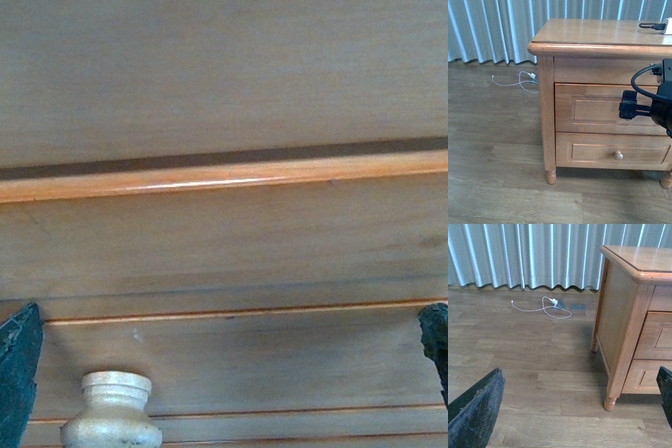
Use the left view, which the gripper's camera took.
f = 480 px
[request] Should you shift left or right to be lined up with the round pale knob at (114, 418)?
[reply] left
